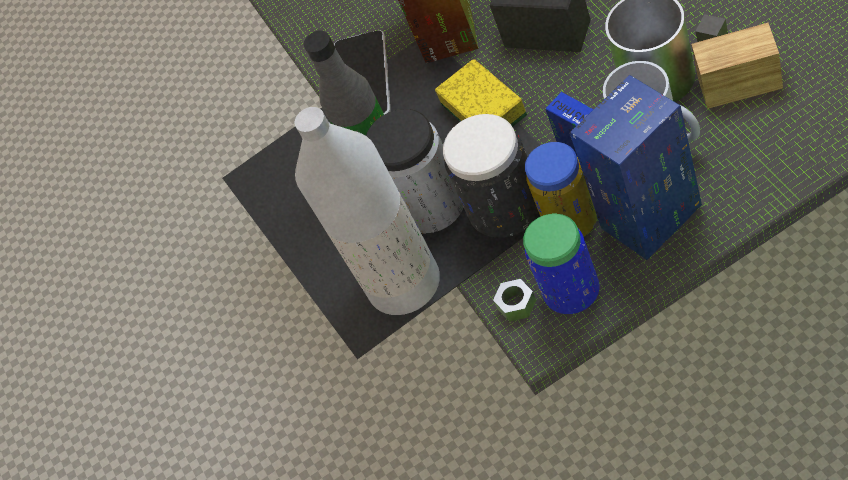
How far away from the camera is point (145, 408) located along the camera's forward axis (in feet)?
8.091

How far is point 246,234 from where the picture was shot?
2.615 m

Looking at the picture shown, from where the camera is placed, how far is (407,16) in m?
1.683

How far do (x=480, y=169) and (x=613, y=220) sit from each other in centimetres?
15.6

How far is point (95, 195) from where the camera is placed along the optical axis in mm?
2779

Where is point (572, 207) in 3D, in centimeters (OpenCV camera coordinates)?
(16.0, -3.5, 149.5)

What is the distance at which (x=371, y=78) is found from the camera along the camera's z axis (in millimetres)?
1758

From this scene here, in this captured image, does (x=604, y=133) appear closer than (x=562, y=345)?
Yes

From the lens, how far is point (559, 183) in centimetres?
146.0

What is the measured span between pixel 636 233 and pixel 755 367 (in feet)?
2.596

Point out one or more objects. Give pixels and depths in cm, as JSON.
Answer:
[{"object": "block", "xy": [738, 65], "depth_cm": 154.2}, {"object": "jar", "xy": [417, 167], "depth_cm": 151.1}]

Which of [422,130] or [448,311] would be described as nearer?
[422,130]

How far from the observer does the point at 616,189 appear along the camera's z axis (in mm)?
1422

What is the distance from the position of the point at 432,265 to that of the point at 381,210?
156 millimetres

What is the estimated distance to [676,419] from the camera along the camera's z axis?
216.9 centimetres

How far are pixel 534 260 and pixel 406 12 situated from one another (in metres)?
0.412

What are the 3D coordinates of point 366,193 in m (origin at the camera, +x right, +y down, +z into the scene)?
(-0.058, -0.047, 1.385)

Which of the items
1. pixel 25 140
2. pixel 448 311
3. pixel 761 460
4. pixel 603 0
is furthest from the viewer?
pixel 25 140
